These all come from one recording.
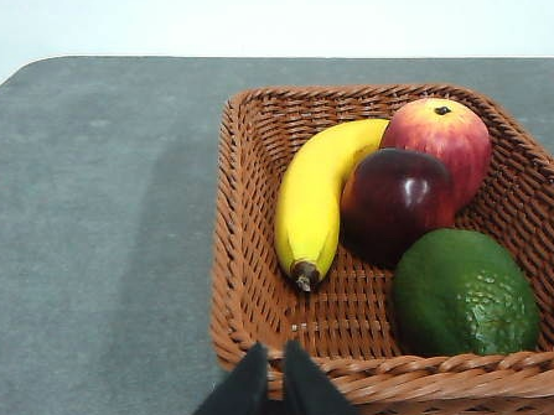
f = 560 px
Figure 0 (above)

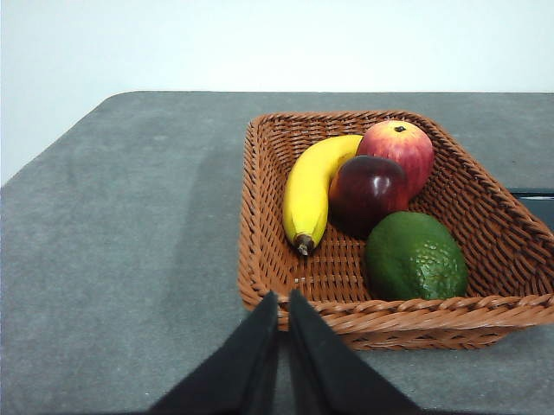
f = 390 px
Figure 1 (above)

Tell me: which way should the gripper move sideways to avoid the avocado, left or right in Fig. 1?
Left
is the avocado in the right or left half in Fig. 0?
Right
